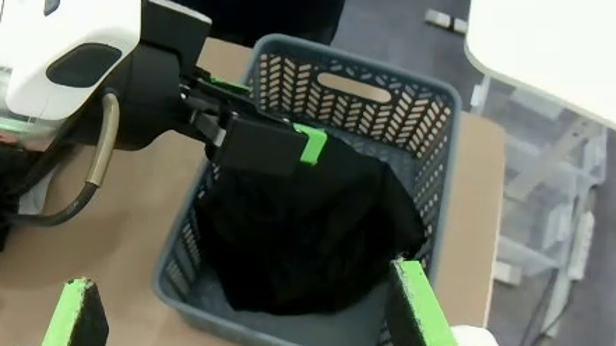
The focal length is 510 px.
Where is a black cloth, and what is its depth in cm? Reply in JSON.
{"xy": [301, 244], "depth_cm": 43.8}
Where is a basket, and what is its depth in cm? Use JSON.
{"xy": [397, 116], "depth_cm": 56.8}
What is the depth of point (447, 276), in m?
0.529
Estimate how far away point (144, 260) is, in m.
0.527
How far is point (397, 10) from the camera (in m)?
2.023
